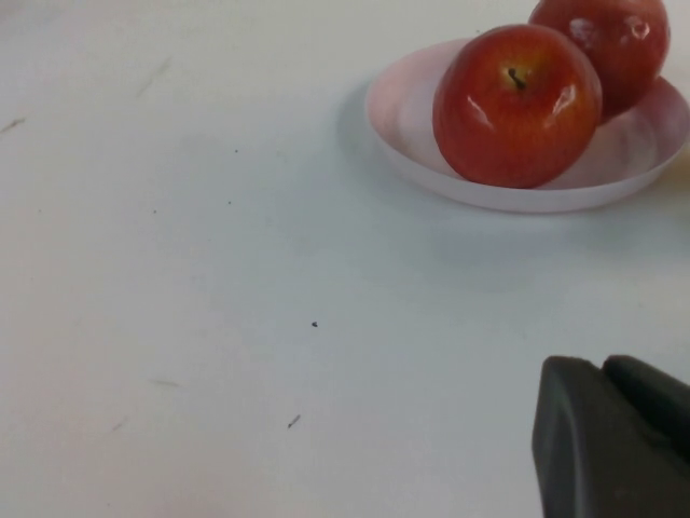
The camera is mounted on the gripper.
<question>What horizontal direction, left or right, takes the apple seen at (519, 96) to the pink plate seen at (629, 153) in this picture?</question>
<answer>right</answer>
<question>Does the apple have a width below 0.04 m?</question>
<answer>no</answer>
